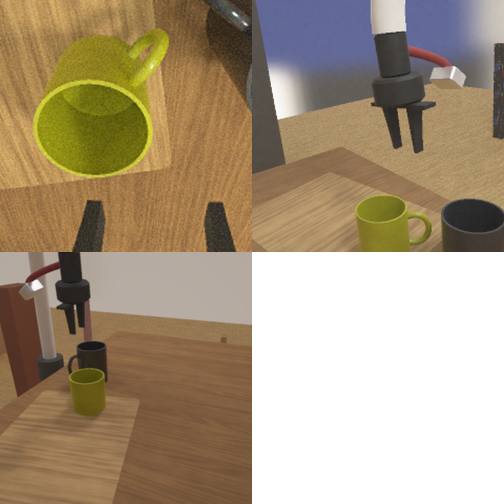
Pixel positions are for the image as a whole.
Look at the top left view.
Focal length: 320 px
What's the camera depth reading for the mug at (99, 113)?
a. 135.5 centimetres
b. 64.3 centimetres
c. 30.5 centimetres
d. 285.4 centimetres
c
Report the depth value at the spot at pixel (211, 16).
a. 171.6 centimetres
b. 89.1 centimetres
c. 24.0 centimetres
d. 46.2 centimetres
c
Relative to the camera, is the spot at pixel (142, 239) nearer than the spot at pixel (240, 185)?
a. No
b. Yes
a
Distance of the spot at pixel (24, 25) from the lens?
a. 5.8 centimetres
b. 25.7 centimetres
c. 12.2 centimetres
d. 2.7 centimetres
b
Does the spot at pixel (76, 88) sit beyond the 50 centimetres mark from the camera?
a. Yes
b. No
b
